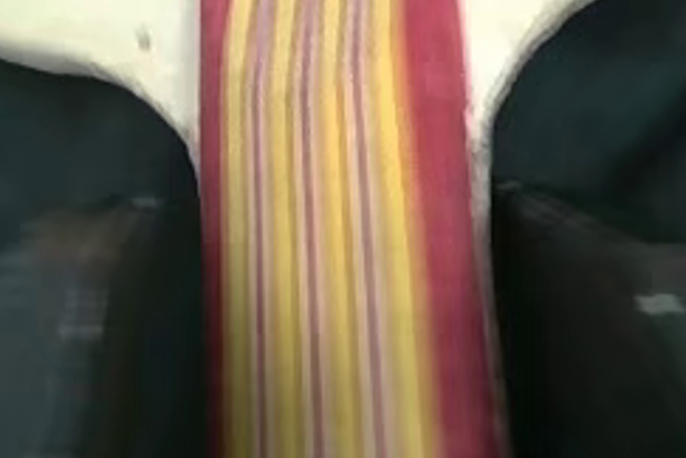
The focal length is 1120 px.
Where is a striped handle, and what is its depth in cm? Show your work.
Location: (343, 366)
Opposite edges: (213, 343), (489, 343)
Size in the image = 489 - 213 = 276 px
True size ~ 2.3 cm
Depth = focal length * true size / size in the image = 1120 * 2.3 / 276 = 9.3 cm
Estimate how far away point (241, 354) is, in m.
0.093
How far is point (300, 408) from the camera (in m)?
0.089
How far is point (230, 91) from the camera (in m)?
0.103
